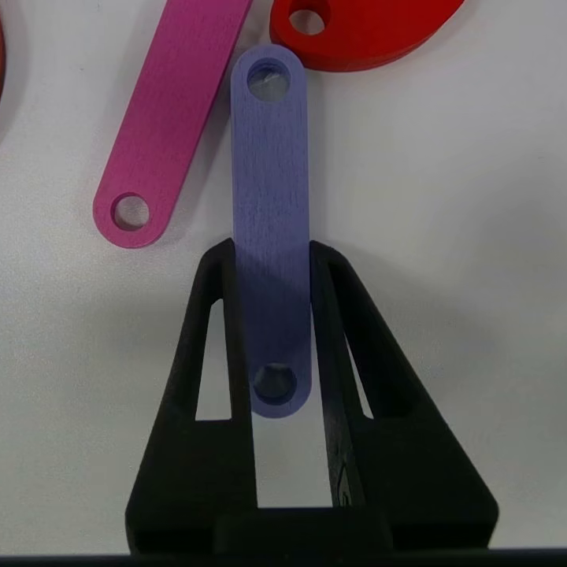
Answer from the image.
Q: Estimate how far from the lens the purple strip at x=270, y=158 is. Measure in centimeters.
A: 11.0 centimeters
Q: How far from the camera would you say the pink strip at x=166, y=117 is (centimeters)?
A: 11.8 centimeters
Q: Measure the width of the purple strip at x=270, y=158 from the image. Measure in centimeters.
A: 1.6 centimeters
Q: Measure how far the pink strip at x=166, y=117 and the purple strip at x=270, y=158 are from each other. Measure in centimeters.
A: 2.7 centimeters
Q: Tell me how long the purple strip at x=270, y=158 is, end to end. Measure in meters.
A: 0.084 meters
